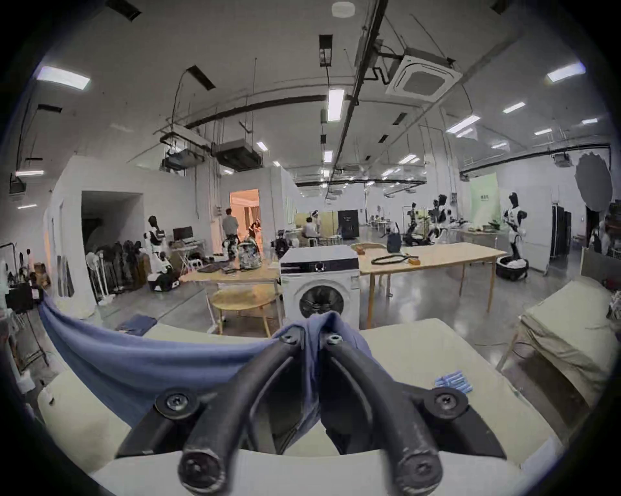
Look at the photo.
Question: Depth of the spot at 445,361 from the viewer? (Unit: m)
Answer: 0.5 metres.

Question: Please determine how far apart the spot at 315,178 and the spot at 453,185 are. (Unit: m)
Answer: 5.8 metres.

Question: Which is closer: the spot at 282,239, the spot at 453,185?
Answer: The spot at 282,239.

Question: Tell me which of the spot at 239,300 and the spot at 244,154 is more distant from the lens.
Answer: The spot at 244,154.

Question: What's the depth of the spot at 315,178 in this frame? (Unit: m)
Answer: 8.1 metres.

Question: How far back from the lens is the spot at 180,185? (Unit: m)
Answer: 4.9 metres.

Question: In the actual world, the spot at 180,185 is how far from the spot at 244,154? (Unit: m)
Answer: 2.4 metres.

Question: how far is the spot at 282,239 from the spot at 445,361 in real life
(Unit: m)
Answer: 2.5 metres.

